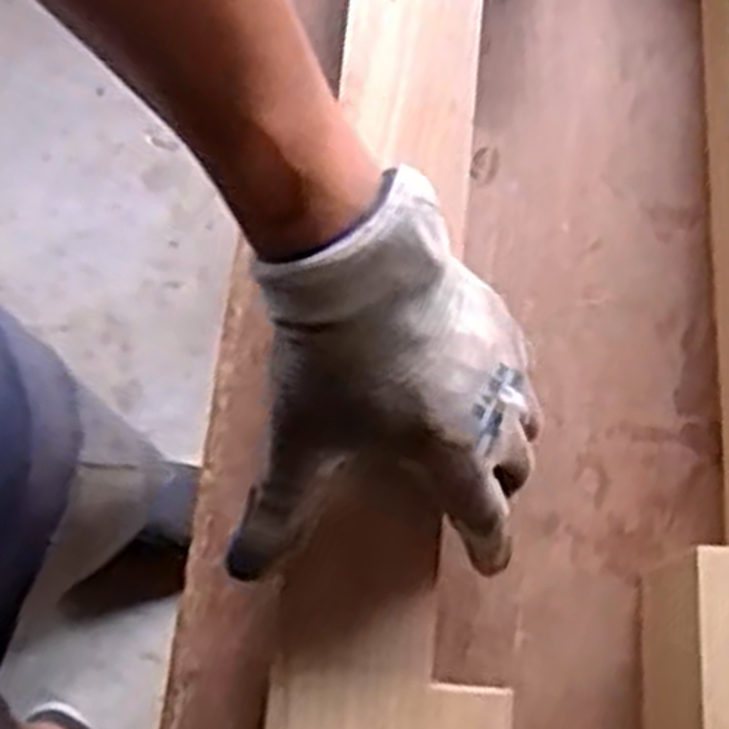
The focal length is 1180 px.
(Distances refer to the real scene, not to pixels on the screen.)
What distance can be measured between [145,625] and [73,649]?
0.076 metres

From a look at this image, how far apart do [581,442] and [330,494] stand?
171 mm

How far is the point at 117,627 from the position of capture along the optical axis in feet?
4.354

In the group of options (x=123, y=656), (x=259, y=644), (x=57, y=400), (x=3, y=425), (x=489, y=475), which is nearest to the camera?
(x=489, y=475)

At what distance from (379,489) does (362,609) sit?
0.051m

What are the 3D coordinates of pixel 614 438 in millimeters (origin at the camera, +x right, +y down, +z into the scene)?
(132, 39, 614)

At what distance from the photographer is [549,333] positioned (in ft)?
2.074

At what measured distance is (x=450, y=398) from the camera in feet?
1.548

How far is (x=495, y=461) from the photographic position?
49.4cm

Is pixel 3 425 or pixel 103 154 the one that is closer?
pixel 3 425

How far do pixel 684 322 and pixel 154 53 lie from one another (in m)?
0.345

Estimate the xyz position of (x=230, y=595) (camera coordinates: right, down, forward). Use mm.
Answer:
(-64, 111, 588)

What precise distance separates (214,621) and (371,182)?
0.809 ft

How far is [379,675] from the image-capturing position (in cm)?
49.7

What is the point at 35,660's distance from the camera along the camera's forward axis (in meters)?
1.309

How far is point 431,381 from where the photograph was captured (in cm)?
46.8

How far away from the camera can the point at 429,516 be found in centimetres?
49.9

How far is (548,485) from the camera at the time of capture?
602 millimetres

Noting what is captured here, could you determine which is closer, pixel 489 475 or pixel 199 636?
pixel 489 475

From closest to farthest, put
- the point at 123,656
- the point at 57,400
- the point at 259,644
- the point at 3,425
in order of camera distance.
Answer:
the point at 259,644, the point at 3,425, the point at 57,400, the point at 123,656

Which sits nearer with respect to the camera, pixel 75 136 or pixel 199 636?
pixel 199 636

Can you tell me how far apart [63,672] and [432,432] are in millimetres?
947

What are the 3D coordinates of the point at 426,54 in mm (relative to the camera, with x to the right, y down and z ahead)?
(30, -152, 568)
